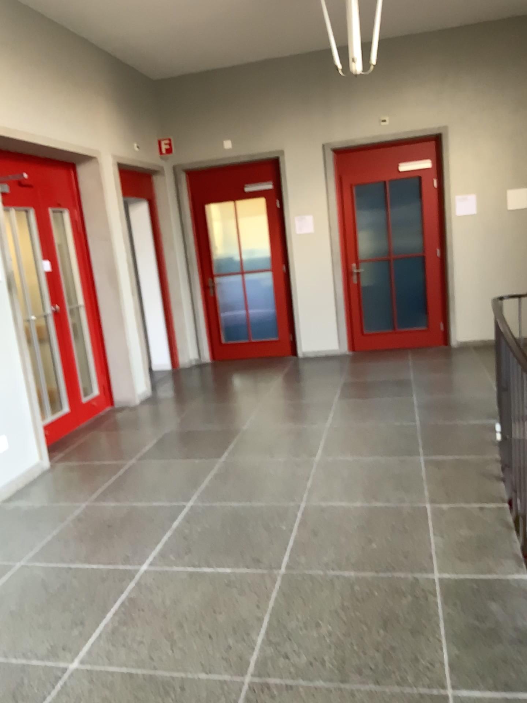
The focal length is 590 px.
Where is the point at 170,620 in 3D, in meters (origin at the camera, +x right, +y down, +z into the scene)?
(-0.39, 1.13, 2.46)

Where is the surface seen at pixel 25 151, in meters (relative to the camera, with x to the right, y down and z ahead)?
(-1.87, -1.55, 4.59)

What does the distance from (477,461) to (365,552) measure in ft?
4.17

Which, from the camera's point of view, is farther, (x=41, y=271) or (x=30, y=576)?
(x=41, y=271)

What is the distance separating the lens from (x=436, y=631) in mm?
2236

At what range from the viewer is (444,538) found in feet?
9.45

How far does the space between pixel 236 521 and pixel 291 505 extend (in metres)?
0.34

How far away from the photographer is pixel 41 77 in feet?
14.9

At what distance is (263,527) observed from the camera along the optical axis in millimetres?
3156

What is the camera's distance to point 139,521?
3365 mm

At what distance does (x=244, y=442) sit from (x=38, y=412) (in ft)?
5.07

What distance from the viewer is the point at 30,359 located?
14.5 feet

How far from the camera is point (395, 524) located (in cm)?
305

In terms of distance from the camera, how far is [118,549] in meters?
3.09

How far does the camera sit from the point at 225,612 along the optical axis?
2.47 m

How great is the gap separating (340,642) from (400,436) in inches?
87.1

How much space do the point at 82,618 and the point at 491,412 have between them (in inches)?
131

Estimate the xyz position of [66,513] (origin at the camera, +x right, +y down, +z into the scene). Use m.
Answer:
(-1.20, 0.99, 3.57)

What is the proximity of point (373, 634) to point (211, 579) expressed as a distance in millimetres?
814
